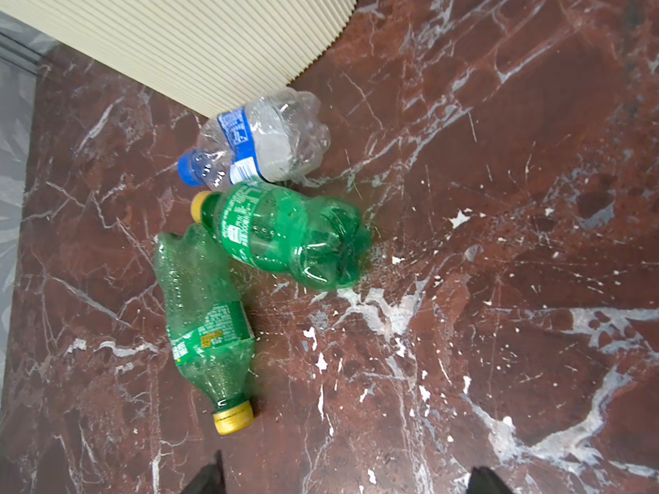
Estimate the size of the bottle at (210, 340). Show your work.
Physical span ≈ 15.2 cm
Edge pixels: (184, 235), (234, 431)
Span in pixels = √((234 − 184)² + (431 − 235)²) = 202 px
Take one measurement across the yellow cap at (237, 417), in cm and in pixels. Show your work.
Physical span ≈ 2.9 cm
Edge pixels: (216, 426), (252, 412)
Span in pixels = √((252 − 216)² + (426 − 412)²) = 39 px
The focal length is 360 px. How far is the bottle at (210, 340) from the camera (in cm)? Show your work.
Distance from the camera = focal length × physical span / span in pixels = 360 × 15.2 / 202 = 27.1 cm
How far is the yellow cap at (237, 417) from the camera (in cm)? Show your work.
Distance from the camera = focal length × physical span / span in pixels = 360 × 2.9 / 39 = 26.8 cm
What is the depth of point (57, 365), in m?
0.484
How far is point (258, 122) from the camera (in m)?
0.275
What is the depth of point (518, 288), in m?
0.219
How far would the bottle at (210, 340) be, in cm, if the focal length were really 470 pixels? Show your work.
Distance from the camera = focal length × physical span / span in pixels = 470 × 15.2 / 202 = 35.4 cm
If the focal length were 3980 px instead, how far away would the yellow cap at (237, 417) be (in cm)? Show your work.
Distance from the camera = focal length × physical span / span in pixels = 3980 × 2.9 / 39 = 295.9 cm
